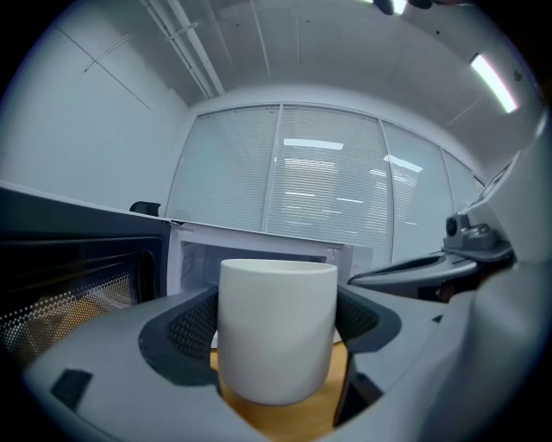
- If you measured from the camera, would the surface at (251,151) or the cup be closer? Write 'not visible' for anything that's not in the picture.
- The cup
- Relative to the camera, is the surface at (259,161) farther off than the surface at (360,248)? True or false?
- True
